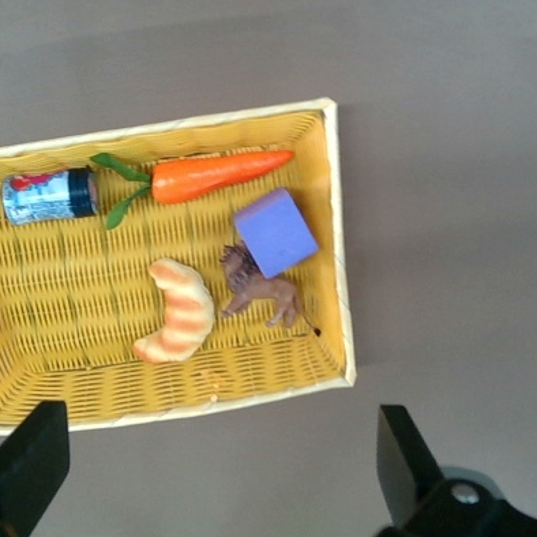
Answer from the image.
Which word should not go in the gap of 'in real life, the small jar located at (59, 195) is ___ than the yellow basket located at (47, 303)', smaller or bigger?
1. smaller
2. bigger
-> 2
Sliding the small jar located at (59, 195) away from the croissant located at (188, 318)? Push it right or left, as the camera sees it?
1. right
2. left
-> 2
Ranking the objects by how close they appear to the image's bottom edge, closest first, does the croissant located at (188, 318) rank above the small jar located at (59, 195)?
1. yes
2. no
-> 1
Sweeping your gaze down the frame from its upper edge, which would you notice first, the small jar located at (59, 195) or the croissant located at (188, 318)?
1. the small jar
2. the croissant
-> 1
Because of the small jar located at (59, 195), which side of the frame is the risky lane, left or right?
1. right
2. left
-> 2
